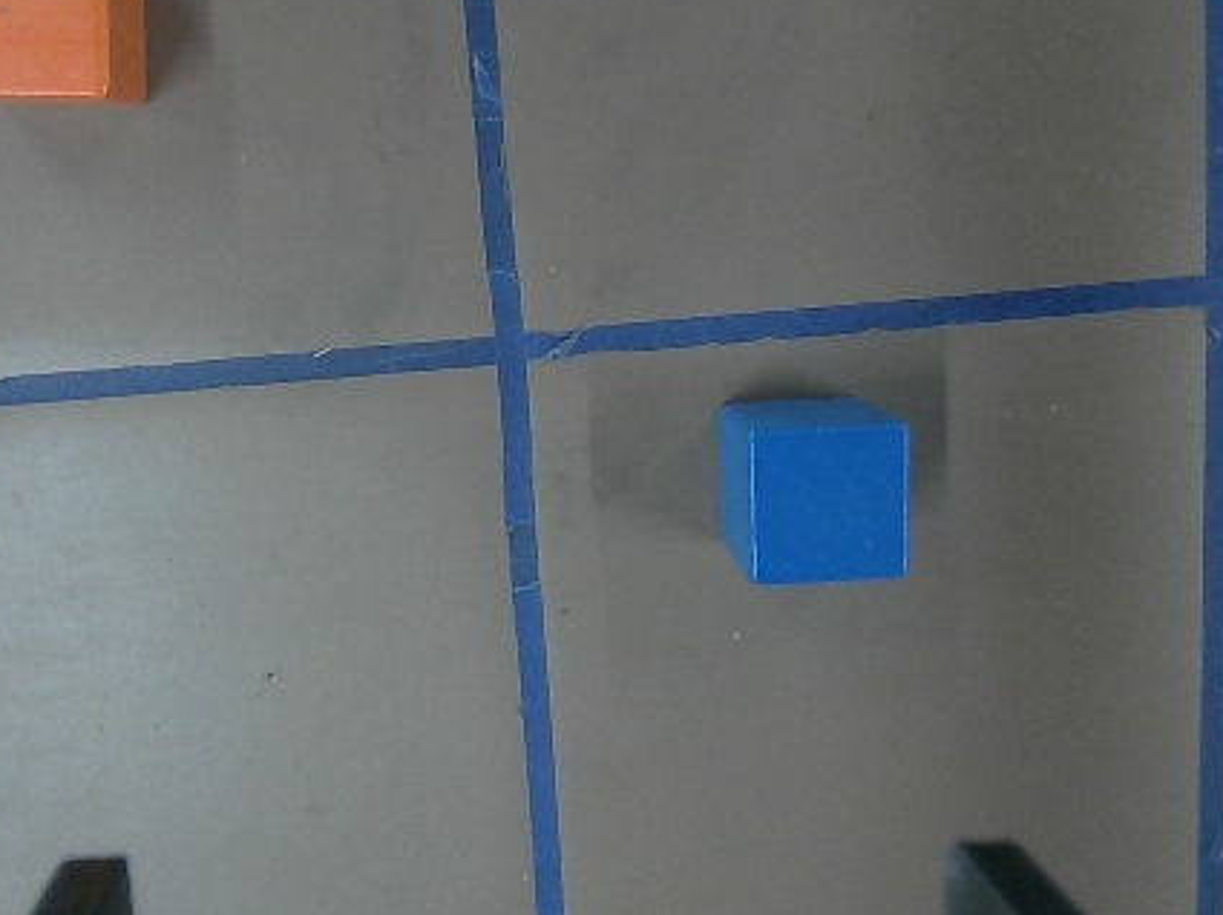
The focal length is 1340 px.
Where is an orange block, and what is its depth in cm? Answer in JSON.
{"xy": [41, 10], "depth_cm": 39.3}
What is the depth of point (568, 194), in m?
0.447
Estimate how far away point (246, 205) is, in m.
0.451
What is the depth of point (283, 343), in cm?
45.8
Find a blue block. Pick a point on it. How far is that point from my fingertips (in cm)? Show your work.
Where the fingertips would meet: pixel (530, 878), depth ≈ 16.0 cm
Blue block: pixel (815, 490), depth ≈ 40.9 cm
Forward = object depth − fingertip depth = 40.9 − 16.0 = 24.9 cm
Right of the fingertips ≈ 10.5 cm
Down from the fingertips ≈ -2.9 cm
Distance = √(forward² + right² + down²) = √(24.9² + 10.5² + (-2.9)²) = 27.2 cm
